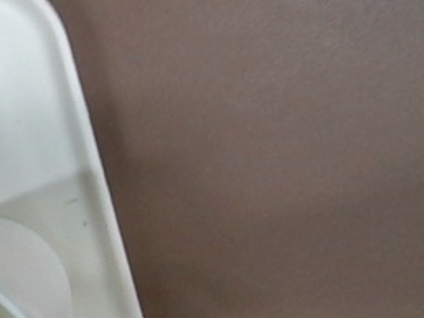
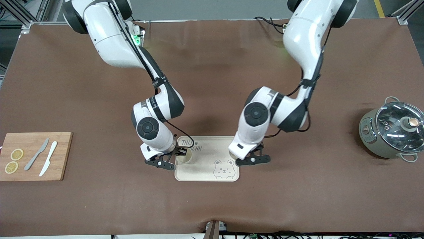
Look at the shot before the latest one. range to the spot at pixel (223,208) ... 0.224 metres.
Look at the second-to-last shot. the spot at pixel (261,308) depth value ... 0.230 metres.
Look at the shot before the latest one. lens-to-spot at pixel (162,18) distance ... 0.214 metres.
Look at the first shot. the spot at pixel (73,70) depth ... 0.205 metres.
